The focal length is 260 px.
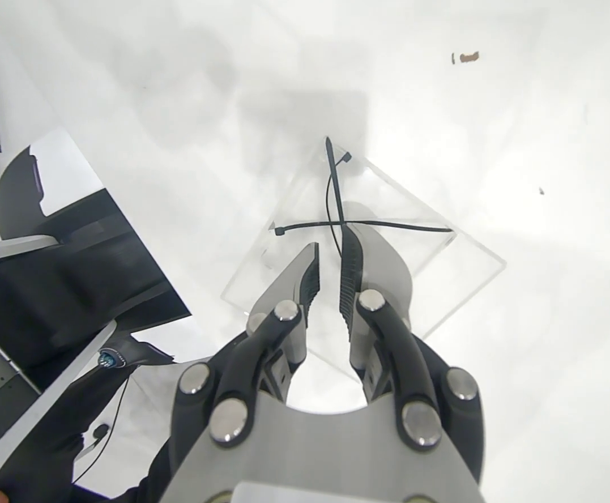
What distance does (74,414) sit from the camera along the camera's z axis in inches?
31.48

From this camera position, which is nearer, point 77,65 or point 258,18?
point 258,18

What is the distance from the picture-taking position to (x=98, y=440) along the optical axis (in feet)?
5.021

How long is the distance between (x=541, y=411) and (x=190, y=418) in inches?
9.37

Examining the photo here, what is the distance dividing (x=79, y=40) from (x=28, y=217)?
2.084 feet

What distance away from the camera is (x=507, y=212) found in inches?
5.06

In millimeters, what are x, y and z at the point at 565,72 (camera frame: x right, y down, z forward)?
(119, -82, 102)

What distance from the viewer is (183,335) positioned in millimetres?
661

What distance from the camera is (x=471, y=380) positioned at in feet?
0.212

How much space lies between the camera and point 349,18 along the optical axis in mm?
112

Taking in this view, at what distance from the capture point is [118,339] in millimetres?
677

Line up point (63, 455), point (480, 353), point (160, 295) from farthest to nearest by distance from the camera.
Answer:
point (63, 455) > point (160, 295) > point (480, 353)

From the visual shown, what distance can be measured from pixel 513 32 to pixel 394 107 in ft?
0.187

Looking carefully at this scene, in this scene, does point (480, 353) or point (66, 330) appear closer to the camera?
point (480, 353)

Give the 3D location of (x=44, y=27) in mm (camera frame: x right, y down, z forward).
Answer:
(-136, -118, 140)

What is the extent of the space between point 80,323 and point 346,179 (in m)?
0.613

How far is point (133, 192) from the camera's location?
169mm
